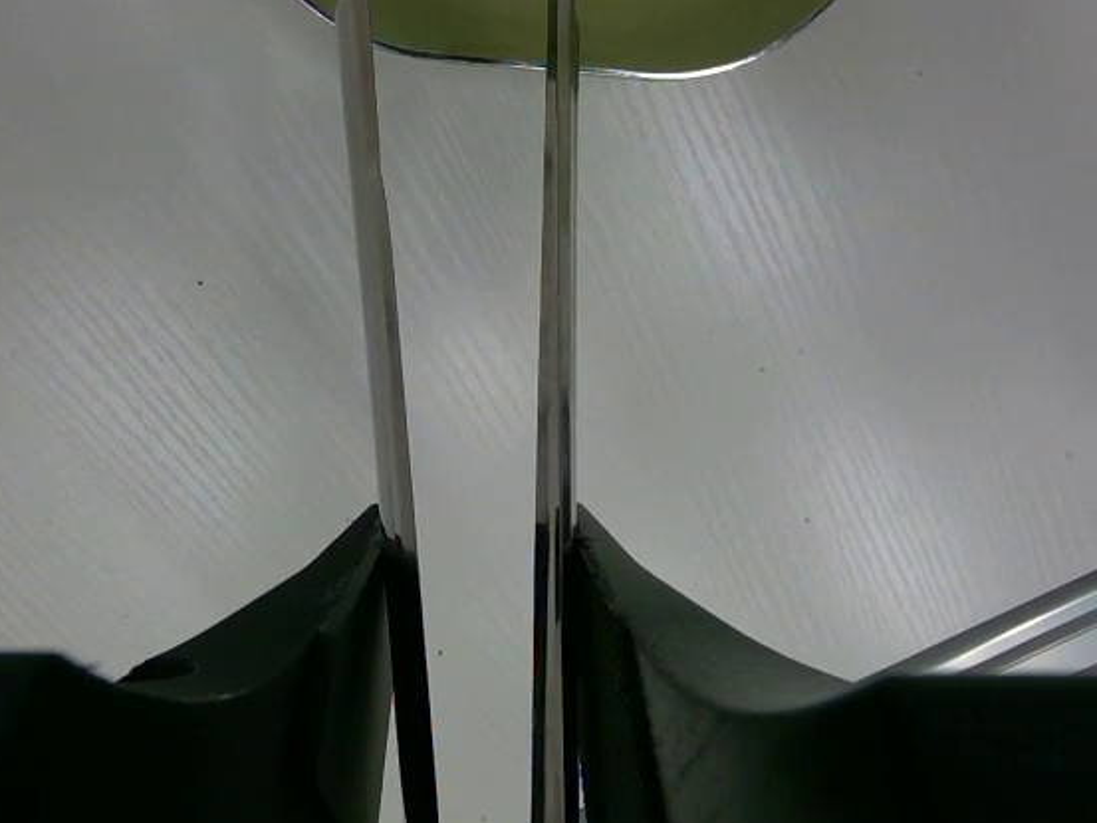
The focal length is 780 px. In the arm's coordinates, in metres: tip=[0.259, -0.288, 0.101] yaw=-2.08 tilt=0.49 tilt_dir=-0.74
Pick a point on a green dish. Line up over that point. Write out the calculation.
Green dish: pixel (725, 4)
Where the gripper would land: (446, 377)
Gap right in the image ≈ 0.065 m
Gap up in the image ≈ 0.095 m
Image right, in the arm's axes = (cos(yaw), sin(yaw)) = (cos(-2.08), sin(-2.08)) = (-0.487, -0.873)
Image up, in the arm's axes = (-sin(yaw), cos(yaw)) = (0.873, -0.487)
Move = gap right × image right + gap up × image up = 0.065 × (-0.487, -0.873) + 0.095 × (0.873, -0.487) = (0.051, -0.103) m
New position = tip + move = (0.259, -0.288) + (0.051, -0.103) = (0.310, -0.391) m
Distance to move = √(0.051² + (-0.103)²) = 0.115 m
Already lined up (within 0.02 m)? 0.115 ≥ 0.02, so no
